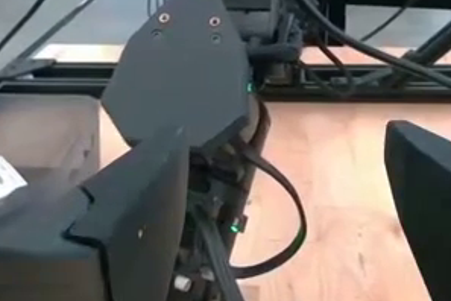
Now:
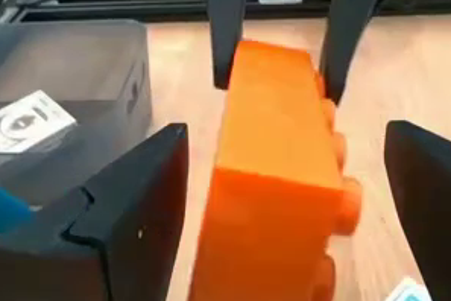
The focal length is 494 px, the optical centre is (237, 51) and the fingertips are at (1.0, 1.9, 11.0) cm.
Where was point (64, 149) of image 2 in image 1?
[12, 210]
